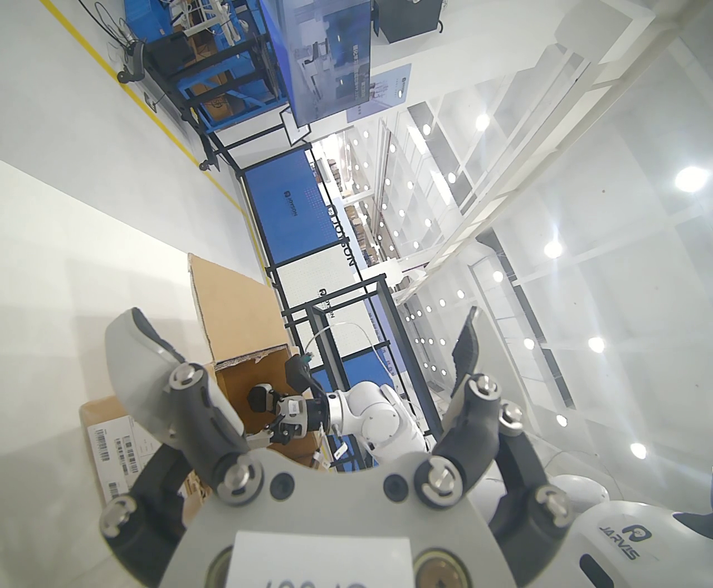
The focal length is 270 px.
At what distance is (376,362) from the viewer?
3234 millimetres

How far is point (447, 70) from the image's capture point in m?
3.33

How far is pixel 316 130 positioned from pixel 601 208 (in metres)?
4.62

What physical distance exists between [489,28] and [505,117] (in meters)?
1.53

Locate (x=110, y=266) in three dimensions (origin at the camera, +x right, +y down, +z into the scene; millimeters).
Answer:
(-332, -47, 370)

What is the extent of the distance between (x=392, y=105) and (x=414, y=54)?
0.64m

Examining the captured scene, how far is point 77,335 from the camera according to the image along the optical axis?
28.9 cm

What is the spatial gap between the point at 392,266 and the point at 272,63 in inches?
158.35

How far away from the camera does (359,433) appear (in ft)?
1.59

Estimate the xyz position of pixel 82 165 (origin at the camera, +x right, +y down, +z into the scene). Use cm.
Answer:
(-121.8, -63.2, 116.4)

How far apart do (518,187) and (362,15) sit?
3.93 m

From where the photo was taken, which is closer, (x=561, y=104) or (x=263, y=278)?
(x=263, y=278)

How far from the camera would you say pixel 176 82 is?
2.12 metres

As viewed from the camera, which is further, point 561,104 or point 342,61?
point 561,104

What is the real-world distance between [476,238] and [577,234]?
1.84 meters

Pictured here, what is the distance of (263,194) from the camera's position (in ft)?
12.19

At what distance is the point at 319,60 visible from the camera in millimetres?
2146

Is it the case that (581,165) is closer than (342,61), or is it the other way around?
(342,61)

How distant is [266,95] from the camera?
9.392 ft

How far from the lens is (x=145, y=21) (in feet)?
6.37

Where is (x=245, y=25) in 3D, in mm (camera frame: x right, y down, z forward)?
(-966, -2770, 2510)

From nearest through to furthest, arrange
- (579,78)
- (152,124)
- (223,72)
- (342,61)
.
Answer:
(152,124), (342,61), (223,72), (579,78)

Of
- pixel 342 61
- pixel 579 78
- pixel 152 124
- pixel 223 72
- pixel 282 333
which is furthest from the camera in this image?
pixel 579 78
